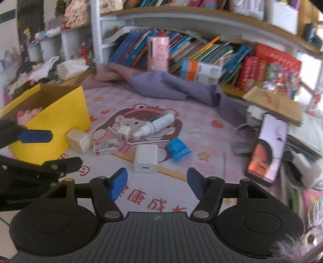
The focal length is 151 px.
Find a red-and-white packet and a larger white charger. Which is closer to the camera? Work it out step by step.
Red-and-white packet: at (106, 149), depth: about 30.2 cm
Larger white charger: at (145, 159), depth: about 27.3 cm
Comparison: 27.3 < 30.2
Closer to the camera: larger white charger
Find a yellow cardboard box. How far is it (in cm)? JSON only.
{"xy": [60, 113], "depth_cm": 27.3}
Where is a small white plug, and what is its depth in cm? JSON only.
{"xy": [123, 132], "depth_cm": 32.6}
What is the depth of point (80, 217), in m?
0.050
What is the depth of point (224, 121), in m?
0.410
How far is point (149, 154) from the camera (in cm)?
27.9
